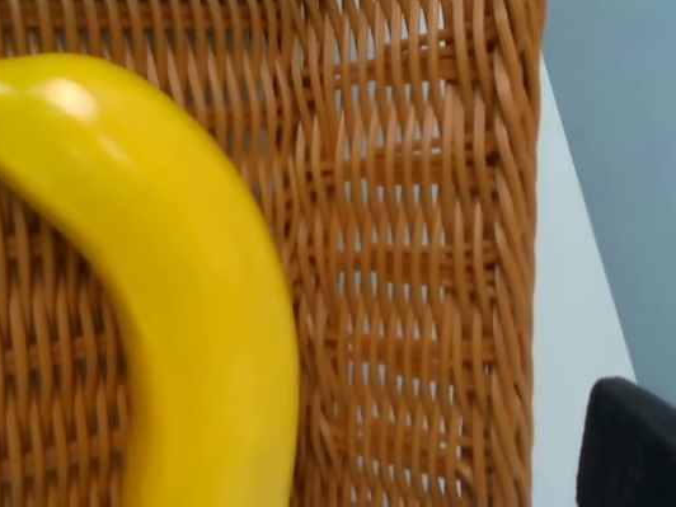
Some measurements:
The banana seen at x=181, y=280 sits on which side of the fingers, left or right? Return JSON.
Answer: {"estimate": "left"}
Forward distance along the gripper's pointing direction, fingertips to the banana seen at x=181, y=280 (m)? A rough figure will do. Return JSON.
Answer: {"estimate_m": 0.03}
